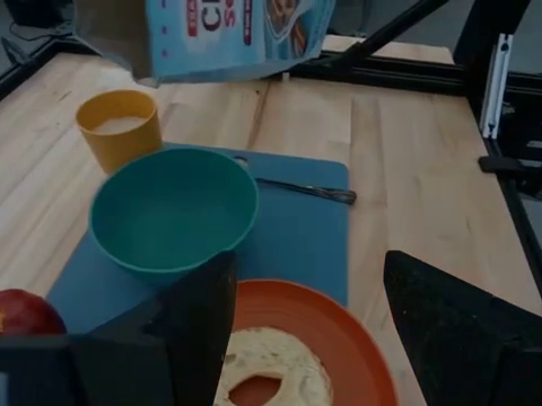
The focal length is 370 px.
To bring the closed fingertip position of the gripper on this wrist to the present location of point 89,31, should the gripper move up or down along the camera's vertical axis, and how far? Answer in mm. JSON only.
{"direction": "up", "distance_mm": 110}

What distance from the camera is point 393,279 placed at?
0.321ft

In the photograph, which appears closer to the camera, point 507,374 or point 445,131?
point 507,374

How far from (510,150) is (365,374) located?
57.0cm

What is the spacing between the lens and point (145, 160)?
37.7 cm

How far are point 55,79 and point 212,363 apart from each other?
677 millimetres

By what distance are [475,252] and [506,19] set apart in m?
0.362

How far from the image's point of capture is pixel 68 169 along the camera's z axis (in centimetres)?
46.7

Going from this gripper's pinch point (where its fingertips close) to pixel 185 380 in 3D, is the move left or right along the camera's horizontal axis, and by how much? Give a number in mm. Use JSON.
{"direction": "left", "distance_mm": 29}

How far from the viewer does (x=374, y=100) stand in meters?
0.596

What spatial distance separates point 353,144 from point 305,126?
0.255 ft

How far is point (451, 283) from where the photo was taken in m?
0.080

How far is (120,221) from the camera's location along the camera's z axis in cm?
35.8

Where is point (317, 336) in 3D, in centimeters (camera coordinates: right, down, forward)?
(4.0, 11.5, 31.1)

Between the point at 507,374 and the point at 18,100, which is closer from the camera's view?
the point at 507,374

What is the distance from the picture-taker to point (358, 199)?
0.445 meters

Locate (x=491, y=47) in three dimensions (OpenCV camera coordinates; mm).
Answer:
(339, -238, 546)

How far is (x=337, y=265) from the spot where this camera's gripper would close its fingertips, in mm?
278

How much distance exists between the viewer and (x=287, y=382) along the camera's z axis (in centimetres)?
27.4

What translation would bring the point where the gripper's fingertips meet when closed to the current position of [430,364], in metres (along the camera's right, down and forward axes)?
(0.022, 0.016, -0.029)

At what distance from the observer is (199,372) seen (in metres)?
0.074

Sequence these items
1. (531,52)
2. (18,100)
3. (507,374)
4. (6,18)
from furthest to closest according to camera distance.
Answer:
(6,18)
(531,52)
(18,100)
(507,374)

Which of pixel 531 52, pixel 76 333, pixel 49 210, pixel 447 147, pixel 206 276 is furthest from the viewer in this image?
pixel 531 52

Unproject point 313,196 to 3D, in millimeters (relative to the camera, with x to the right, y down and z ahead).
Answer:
(52, -7, 443)

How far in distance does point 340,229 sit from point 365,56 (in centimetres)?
33.9

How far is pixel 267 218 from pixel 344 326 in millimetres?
157

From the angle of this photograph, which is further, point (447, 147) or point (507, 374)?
point (447, 147)
